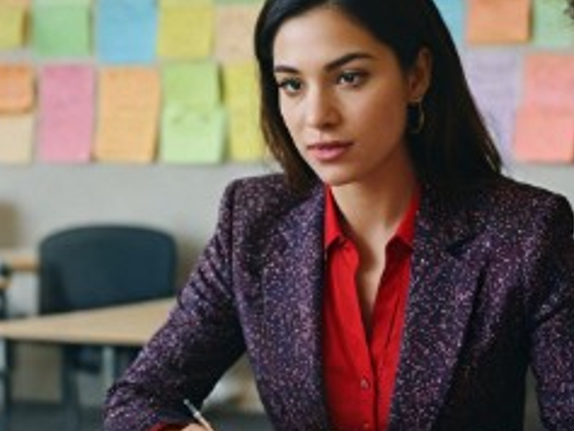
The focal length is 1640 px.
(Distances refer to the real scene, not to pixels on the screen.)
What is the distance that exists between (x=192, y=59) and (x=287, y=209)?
394 centimetres

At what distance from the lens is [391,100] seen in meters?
2.16

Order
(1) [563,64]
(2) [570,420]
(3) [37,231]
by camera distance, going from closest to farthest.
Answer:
(2) [570,420] → (1) [563,64] → (3) [37,231]

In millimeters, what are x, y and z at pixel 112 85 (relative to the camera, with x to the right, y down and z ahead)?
(-673, -501, 6325)

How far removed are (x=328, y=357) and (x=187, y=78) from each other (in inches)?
159

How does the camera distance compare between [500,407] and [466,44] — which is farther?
[466,44]

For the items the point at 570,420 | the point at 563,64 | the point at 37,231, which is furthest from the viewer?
the point at 37,231

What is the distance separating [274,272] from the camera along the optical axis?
2.23m

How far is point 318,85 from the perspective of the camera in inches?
84.4

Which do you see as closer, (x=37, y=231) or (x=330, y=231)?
(x=330, y=231)

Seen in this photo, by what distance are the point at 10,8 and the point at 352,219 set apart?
4.51 m

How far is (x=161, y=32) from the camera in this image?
6.22 meters

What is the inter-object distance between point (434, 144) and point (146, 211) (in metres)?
4.13

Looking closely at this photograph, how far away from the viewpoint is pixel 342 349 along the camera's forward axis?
7.23 feet

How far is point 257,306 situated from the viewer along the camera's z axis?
223 centimetres

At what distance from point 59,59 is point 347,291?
14.4ft

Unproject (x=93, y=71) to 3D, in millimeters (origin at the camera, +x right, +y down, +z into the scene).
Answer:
(-755, -562, 6374)

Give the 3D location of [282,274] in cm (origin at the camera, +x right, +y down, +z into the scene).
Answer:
(-1, 8, 222)

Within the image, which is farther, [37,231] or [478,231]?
[37,231]

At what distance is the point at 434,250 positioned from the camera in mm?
2160

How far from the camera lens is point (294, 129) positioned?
2.18 m

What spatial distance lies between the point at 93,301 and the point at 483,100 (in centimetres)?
158

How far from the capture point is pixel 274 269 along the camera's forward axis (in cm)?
223
